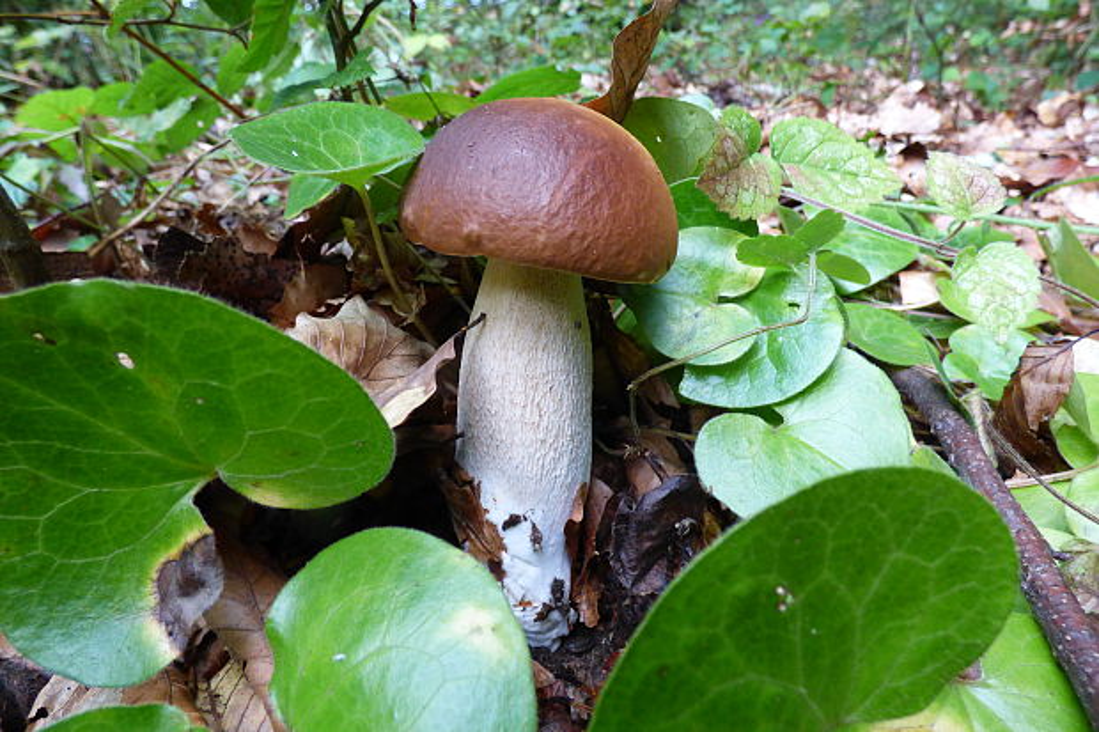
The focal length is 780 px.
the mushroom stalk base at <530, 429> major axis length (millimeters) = 106
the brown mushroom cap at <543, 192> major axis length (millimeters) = 61
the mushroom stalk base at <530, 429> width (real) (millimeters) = 37
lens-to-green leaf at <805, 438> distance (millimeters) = 194
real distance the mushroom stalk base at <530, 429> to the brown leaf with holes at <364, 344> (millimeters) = 54
